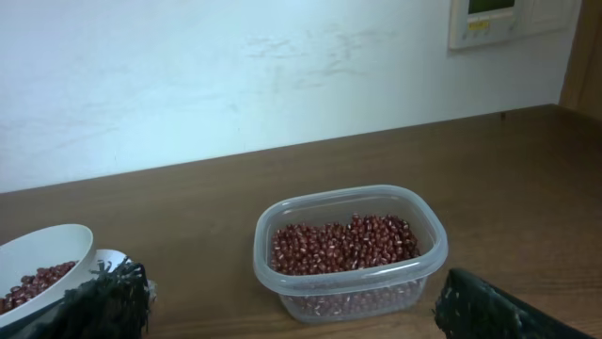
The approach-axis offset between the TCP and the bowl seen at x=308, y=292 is 9.4 cm.
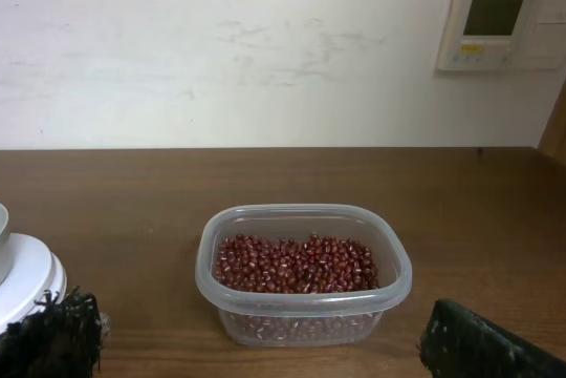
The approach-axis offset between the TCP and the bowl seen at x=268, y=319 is 11.2 cm.
